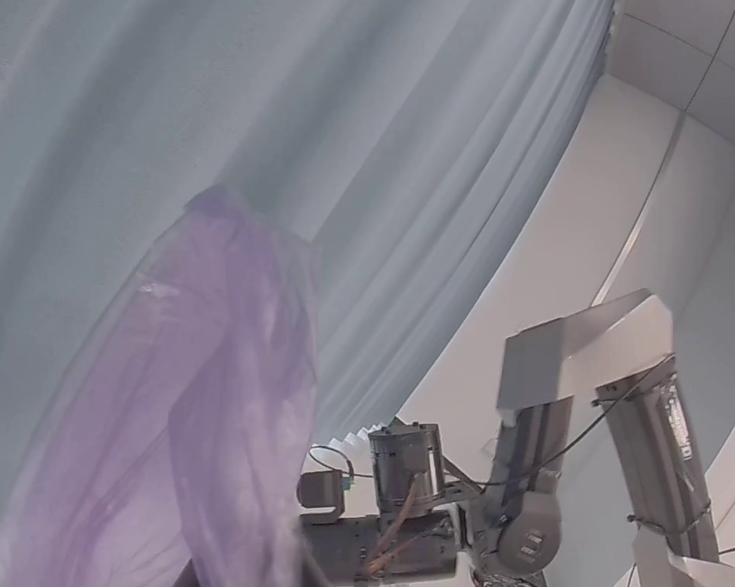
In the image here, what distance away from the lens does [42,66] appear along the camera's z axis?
8.08 inches

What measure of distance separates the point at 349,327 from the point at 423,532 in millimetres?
667

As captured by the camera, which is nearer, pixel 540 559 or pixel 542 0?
pixel 540 559

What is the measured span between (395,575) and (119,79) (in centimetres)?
42.5

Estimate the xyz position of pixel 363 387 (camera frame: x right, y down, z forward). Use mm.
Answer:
(-6, 327, 1396)

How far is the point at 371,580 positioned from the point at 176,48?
1.399 ft

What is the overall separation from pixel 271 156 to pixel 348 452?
1.398m

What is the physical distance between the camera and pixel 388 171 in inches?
26.13

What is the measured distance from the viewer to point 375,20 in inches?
18.06

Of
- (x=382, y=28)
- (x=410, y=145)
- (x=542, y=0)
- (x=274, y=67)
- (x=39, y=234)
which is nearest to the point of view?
(x=39, y=234)

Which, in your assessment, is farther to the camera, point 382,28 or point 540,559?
point 382,28

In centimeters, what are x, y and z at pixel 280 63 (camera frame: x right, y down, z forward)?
(-6.2, -19.2, 30.3)

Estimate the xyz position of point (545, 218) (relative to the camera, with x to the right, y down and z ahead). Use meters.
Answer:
(1.021, -0.422, 2.284)

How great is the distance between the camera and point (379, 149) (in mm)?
635

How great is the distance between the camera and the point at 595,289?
2220 millimetres

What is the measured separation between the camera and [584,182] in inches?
88.90

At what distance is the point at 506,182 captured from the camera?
1.387 metres

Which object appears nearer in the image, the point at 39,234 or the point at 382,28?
the point at 39,234

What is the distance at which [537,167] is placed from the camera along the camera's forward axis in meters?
1.782

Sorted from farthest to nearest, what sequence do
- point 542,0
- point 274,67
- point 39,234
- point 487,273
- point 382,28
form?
point 487,273 → point 542,0 → point 382,28 → point 274,67 → point 39,234

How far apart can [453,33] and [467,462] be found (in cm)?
214.5

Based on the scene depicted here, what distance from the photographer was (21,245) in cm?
23.7

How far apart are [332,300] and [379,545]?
0.515 metres
